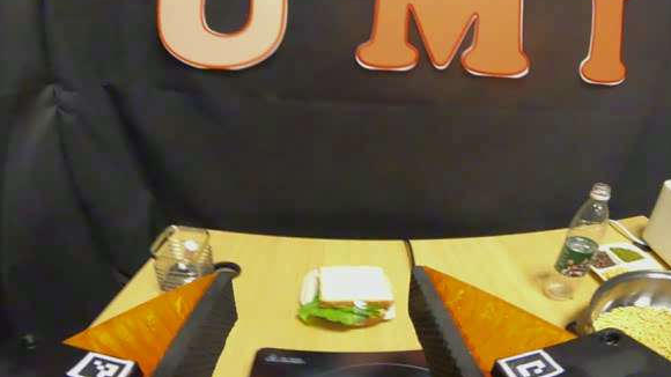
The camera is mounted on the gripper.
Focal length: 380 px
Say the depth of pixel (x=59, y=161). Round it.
0.65 m

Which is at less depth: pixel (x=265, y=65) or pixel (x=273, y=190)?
Pixel (x=265, y=65)

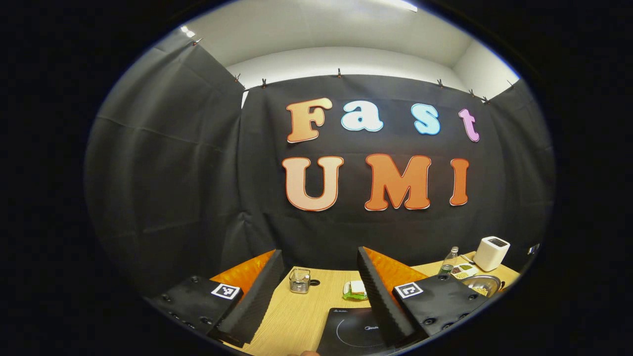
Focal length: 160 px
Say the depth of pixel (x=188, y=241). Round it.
0.44 m

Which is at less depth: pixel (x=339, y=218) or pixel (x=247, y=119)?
Pixel (x=339, y=218)

